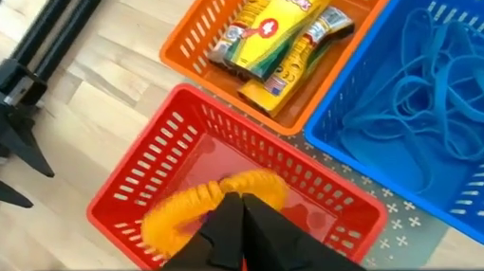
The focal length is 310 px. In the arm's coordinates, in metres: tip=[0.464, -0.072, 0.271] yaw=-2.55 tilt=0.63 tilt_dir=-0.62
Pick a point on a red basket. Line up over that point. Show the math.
Red basket: pixel (200, 143)
Spot straight below the gripper: (282, 221)
Error right in the picture: about -0.055 m
Error up in the picture: about 0.061 m
Picture right, in the arm's axes = (cos(yaw), sin(yaw)) = (cos(-2.55), sin(-2.55)) = (-0.830, -0.558)
Picture up, in the arm's axes = (-sin(yaw), cos(yaw)) = (0.558, -0.830)
Move = error right * picture right + error up * picture up = -0.055 * (-0.830, -0.558) + 0.061 * (0.558, -0.830) = (0.080, -0.020) m
New position = tip + move = (0.464, -0.072) + (0.080, -0.020) = (0.544, -0.092) m
Length of the move = sqrt(0.080^2 + (-0.020)^2) = 0.082 m
Lined up before the move (within 0.02 m)? 0.082 >= 0.02, so no
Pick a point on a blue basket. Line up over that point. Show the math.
Blue basket: pixel (473, 197)
Spot straight below the gripper: (282, 221)
Error right in the picture: about 0.123 m
Error up in the picture: about 0.011 m
Picture right, in the arm's axes = (cos(yaw), sin(yaw)) = (cos(-2.55), sin(-2.55)) = (-0.830, -0.558)
Picture up, in the arm's axes = (-sin(yaw), cos(yaw)) = (0.558, -0.830)
Move = error right * picture right + error up * picture up = 0.123 * (-0.830, -0.558) + 0.011 * (0.558, -0.830) = (-0.096, -0.078) m
New position = tip + move = (0.464, -0.072) + (-0.096, -0.078) = (0.368, -0.150) m
Length of the move = sqrt((-0.096)^2 + (-0.078)^2) = 0.124 m
Lined up before the move (within 0.02 m)? 0.124 >= 0.02, so no
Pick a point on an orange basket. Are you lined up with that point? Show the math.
Orange basket: pixel (361, 0)
Spot straight below the gripper: (282, 221)
Error right in the picture: about 0.078 m
Error up in the picture: about 0.169 m
Picture right, in the arm's axes = (cos(yaw), sin(yaw)) = (cos(-2.55), sin(-2.55)) = (-0.830, -0.558)
Picture up, in the arm's axes = (-sin(yaw), cos(yaw)) = (0.558, -0.830)
Move = error right * picture right + error up * picture up = 0.078 * (-0.830, -0.558) + 0.169 * (0.558, -0.830) = (0.030, -0.184) m
New position = tip + move = (0.464, -0.072) + (0.030, -0.184) = (0.494, -0.256) m
Length of the move = sqrt(0.030^2 + (-0.184)^2) = 0.186 m
Lined up (within 0.02 m)? 0.186 >= 0.02, so no
